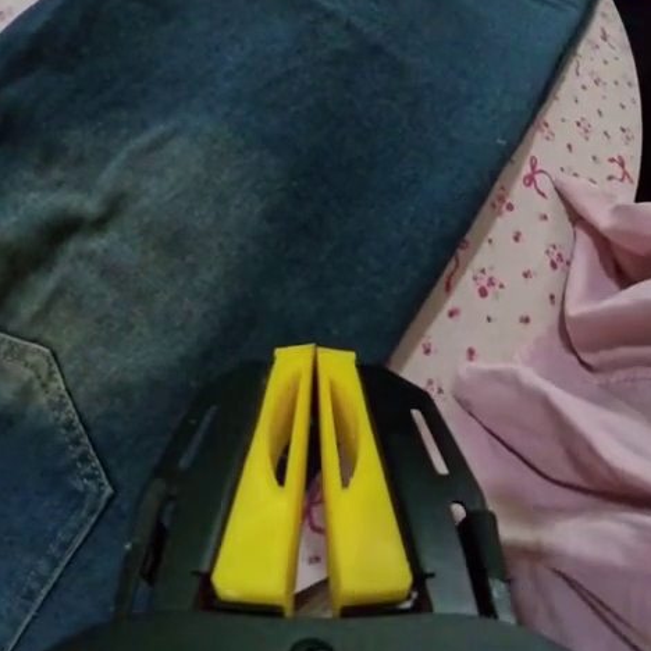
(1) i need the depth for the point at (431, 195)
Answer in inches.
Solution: 8in
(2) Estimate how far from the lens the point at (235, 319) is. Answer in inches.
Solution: 7in
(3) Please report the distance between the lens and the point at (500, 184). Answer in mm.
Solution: 219mm
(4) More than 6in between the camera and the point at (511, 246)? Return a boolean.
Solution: True
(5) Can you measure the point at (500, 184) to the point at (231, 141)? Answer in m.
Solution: 0.16m
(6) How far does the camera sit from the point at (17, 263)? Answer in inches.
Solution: 6in
